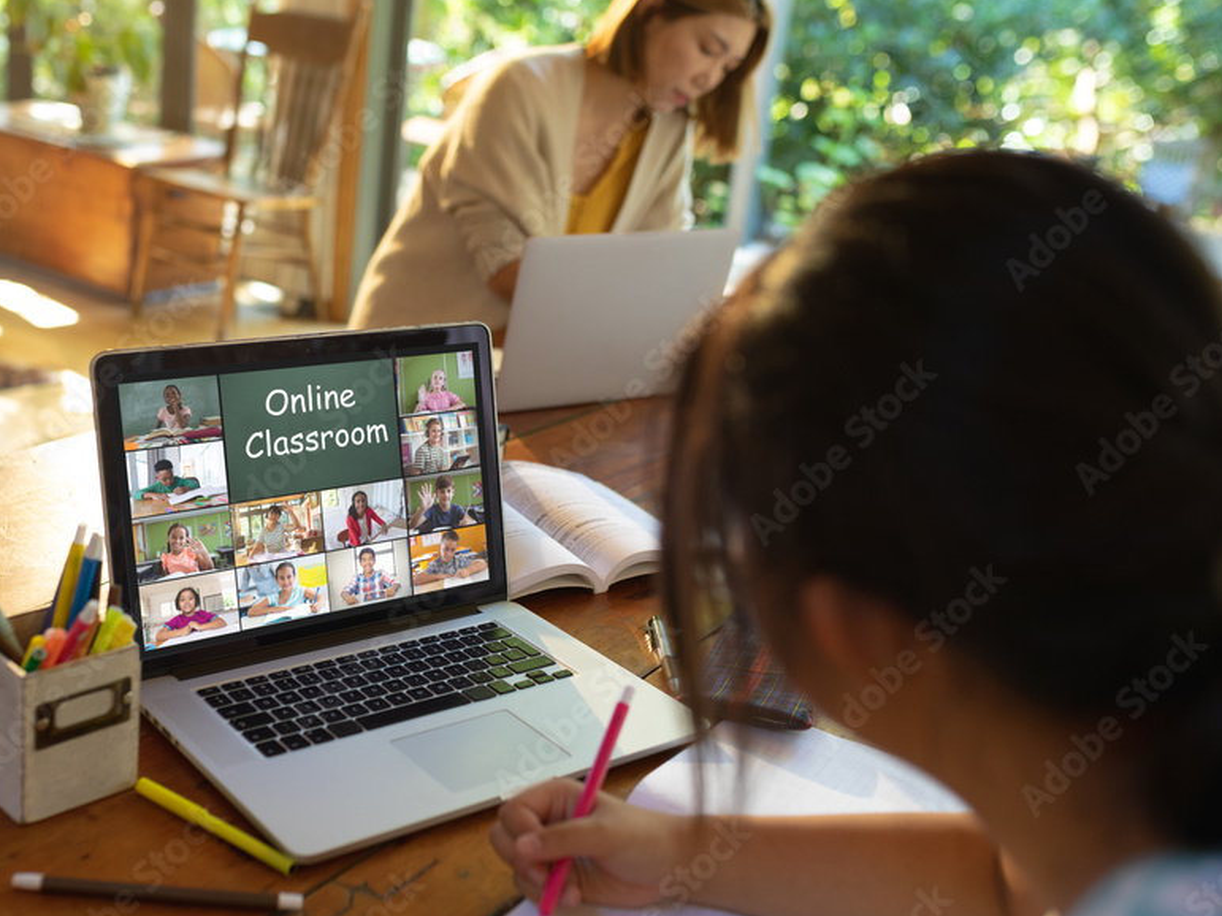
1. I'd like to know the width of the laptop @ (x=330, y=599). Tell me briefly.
Just about 28.8 cm.
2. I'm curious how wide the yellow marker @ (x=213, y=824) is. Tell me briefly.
1.0 cm or so.
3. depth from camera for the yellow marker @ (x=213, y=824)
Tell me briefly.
Approximately 108.2 cm.
